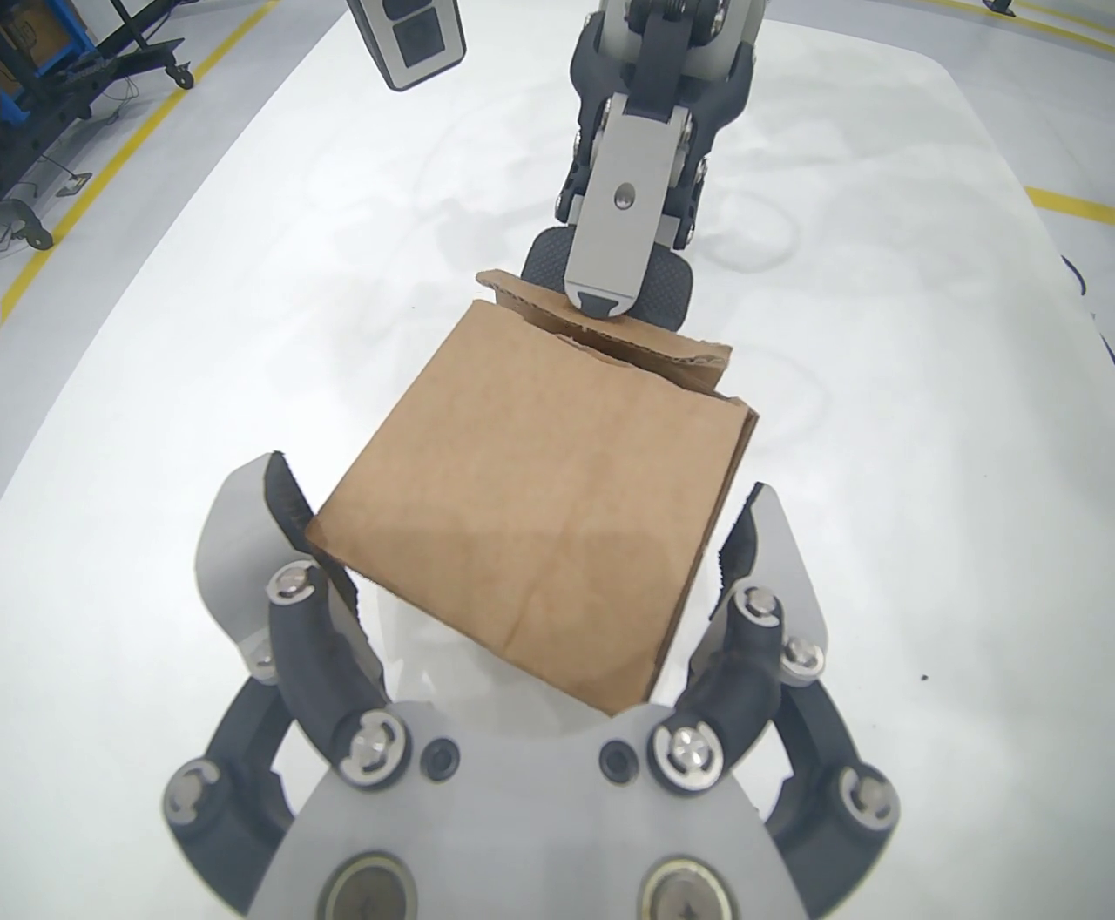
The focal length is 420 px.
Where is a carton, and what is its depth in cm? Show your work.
Pixel: (540, 493)
Edges: (406, 392), (704, 550)
Size in the image = √((704 - 406)² + (550 - 392)²) = 337 px
Actual size ≈ 8.3 cm
Distance = focal length · actual size / size in the image = 420 · 8.3 / 337 = 10.3 cm
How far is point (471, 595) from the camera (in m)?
0.09
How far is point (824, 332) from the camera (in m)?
0.21
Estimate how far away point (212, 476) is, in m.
0.19
